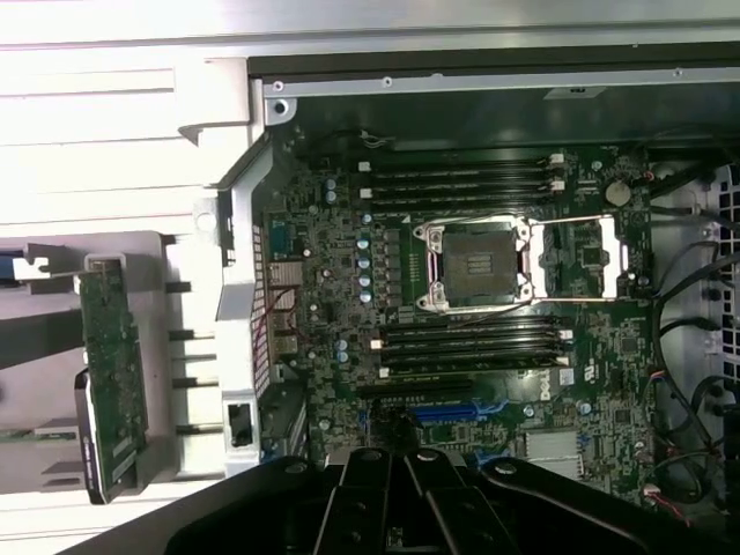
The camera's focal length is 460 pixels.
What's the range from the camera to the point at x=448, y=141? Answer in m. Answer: Approx. 0.343 m
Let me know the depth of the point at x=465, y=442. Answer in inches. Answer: Approx. 14.4 in
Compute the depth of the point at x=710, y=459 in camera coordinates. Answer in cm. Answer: Approx. 34.6 cm
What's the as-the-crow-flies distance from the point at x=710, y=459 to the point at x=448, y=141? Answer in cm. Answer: Approx. 31.6 cm
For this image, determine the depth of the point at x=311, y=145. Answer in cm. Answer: Approx. 32.1 cm
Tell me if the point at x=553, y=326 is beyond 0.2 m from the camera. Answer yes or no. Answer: Yes
